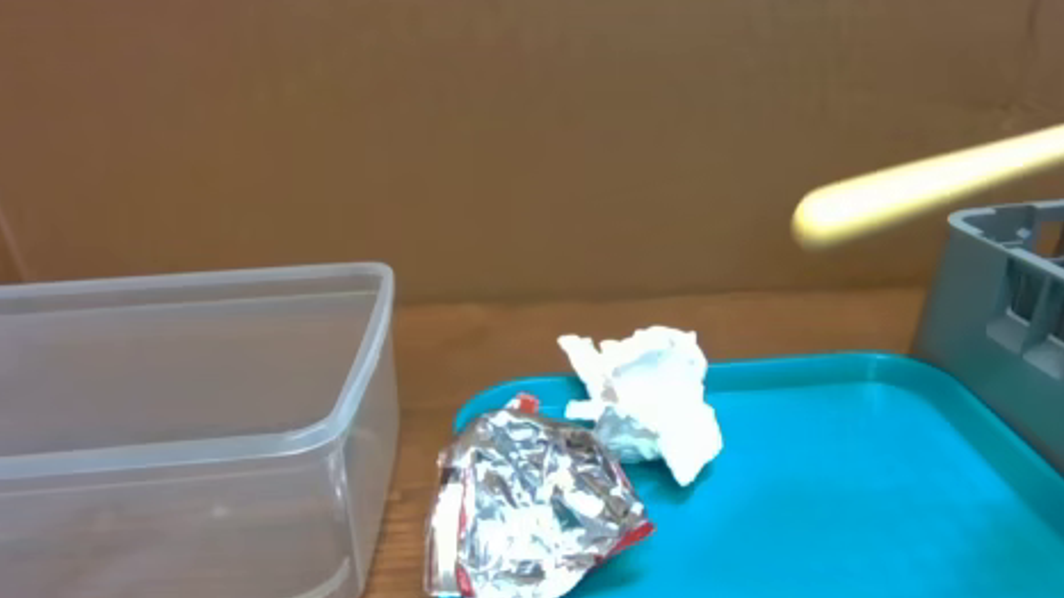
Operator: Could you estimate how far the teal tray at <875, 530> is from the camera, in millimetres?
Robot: 357 mm
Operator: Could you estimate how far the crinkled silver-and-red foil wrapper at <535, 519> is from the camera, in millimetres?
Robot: 319 mm
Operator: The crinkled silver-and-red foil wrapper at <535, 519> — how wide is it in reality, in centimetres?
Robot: 9.3 cm
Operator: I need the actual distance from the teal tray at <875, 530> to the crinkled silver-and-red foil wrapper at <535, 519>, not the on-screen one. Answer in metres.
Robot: 0.166 m
